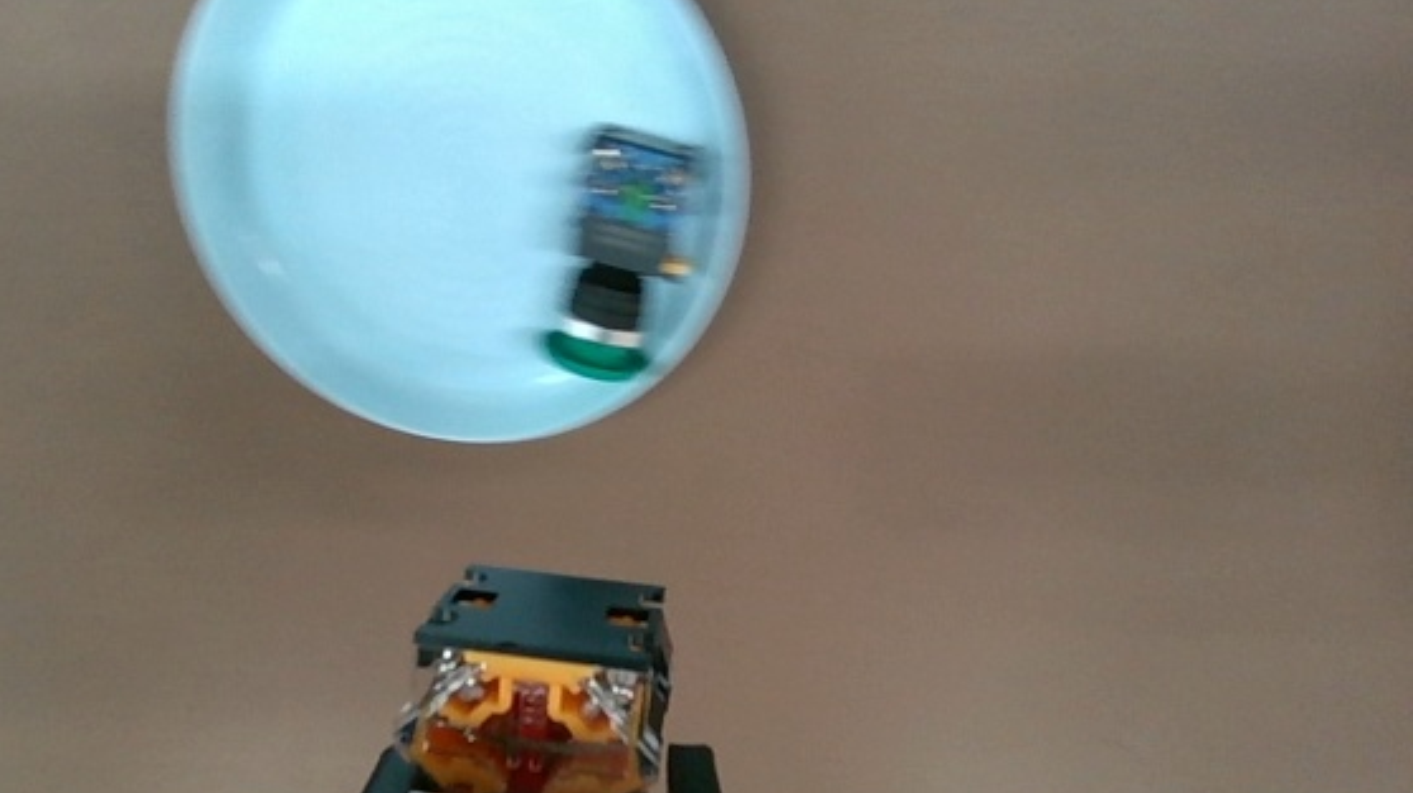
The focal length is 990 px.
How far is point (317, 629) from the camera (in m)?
0.430
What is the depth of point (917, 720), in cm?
42.2
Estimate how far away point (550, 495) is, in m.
0.389
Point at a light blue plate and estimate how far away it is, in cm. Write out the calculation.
Position in the image: (403, 62)
Edge pixels: (173, 153), (745, 153)
Size in pixels = 745 − 173 = 572 px
True size ≈ 18.7 cm
Depth = focal length × true size ÷ size in pixels = 990 × 18.7 ÷ 572 = 32.4 cm
